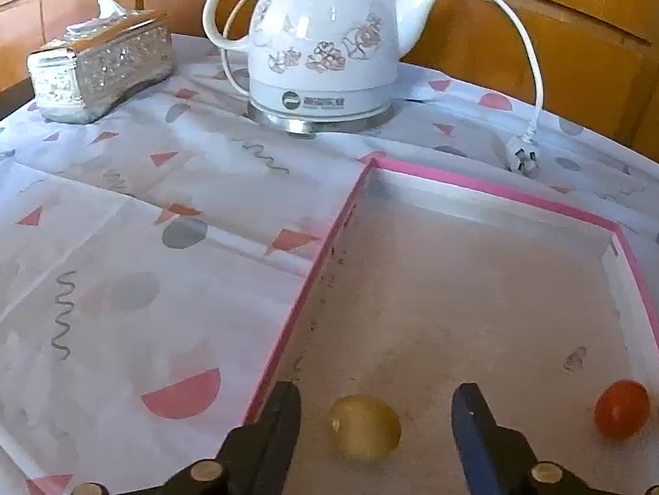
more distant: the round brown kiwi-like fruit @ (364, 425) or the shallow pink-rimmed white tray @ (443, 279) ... The shallow pink-rimmed white tray
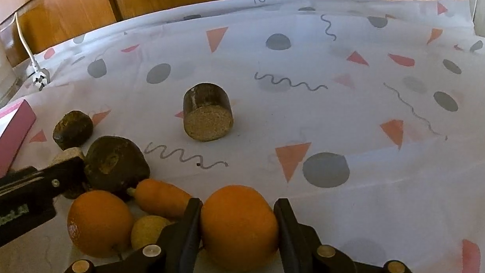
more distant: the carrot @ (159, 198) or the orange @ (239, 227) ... The carrot
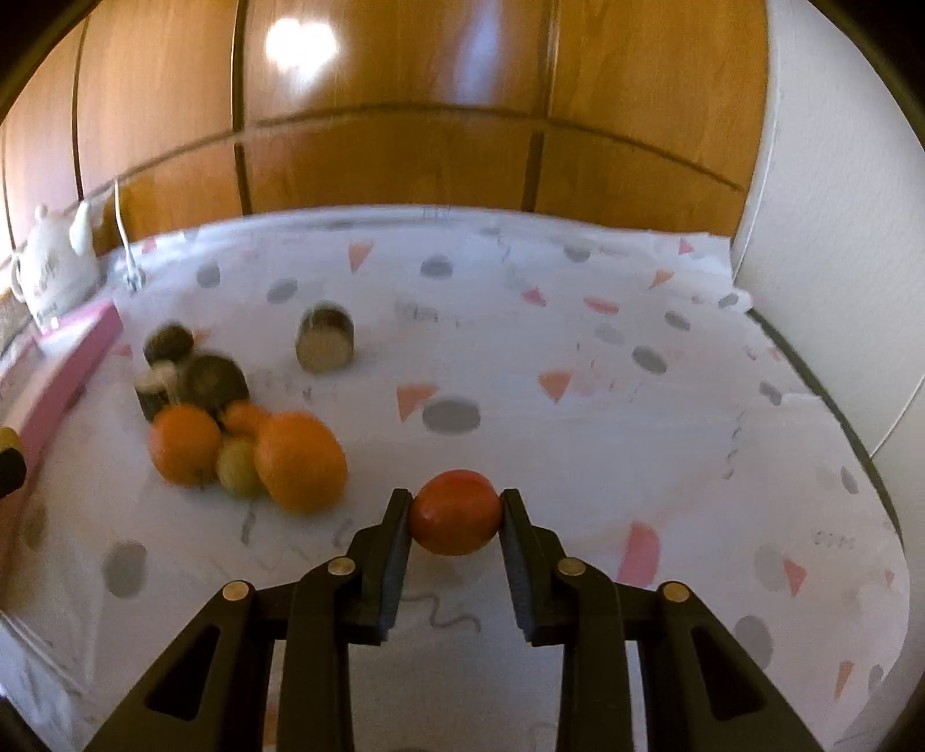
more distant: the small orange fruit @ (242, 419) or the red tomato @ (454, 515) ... The small orange fruit
